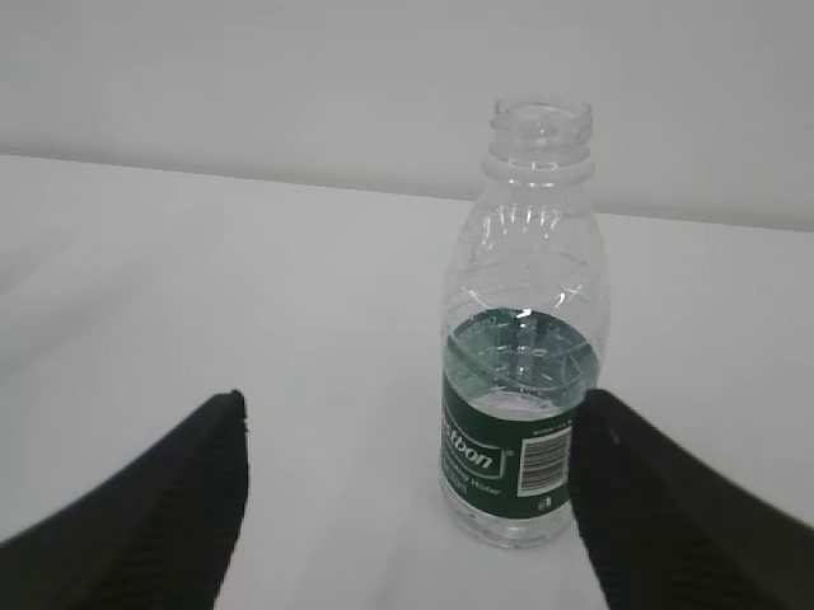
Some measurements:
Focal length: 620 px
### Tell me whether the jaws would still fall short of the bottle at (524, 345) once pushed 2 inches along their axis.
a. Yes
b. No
a. Yes

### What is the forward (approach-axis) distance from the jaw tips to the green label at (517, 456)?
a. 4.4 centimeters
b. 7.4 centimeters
b. 7.4 centimeters

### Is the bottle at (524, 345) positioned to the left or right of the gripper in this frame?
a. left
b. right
b. right

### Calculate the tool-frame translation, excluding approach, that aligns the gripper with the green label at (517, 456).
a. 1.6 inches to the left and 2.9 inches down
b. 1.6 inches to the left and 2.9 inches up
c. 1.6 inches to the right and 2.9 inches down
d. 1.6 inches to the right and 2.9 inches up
c. 1.6 inches to the right and 2.9 inches down

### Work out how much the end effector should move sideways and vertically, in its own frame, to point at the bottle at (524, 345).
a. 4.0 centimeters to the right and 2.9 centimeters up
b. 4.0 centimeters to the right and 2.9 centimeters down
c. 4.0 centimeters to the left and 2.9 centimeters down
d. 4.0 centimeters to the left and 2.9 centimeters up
b. 4.0 centimeters to the right and 2.9 centimeters down

